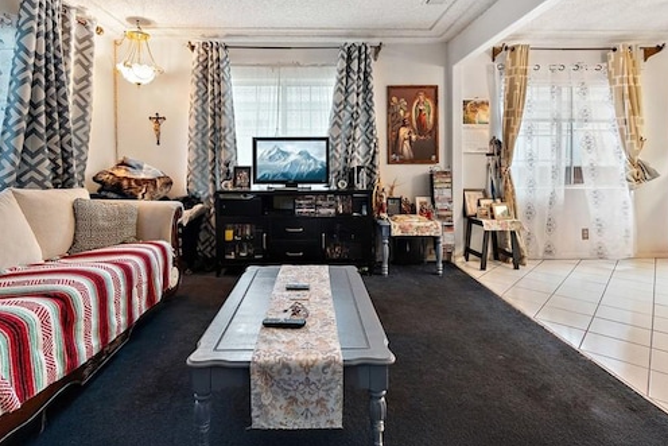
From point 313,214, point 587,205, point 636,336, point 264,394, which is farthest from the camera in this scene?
point 587,205

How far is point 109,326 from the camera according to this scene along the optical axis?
1963 mm

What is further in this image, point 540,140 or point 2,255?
point 540,140

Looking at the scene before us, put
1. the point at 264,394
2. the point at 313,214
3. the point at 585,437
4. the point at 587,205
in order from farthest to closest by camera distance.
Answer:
1. the point at 587,205
2. the point at 313,214
3. the point at 585,437
4. the point at 264,394

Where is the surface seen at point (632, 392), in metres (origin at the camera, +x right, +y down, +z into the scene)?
(1.32, 0.75, 1.99)

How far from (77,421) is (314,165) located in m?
2.94

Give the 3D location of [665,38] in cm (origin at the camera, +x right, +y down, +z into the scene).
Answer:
(346, -195, 449)

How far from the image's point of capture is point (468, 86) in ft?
14.6

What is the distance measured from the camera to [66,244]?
252cm

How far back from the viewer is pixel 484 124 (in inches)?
176

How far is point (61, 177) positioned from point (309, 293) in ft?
7.54

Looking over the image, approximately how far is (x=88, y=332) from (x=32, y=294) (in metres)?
0.29

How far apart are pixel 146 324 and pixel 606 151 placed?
15.8 feet

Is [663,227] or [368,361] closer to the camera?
[368,361]

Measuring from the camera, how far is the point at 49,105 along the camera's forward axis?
2.76 metres

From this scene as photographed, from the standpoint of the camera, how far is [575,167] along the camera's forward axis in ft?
15.1

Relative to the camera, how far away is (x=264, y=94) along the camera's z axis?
414 cm

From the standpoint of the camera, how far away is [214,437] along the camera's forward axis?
155 centimetres

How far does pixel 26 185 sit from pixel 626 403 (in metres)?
3.65

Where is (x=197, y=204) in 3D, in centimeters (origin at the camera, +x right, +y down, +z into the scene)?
(-139, -19, 397)

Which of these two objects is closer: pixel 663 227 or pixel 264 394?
pixel 264 394

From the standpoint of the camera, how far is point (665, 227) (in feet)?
15.8

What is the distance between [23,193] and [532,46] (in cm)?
485
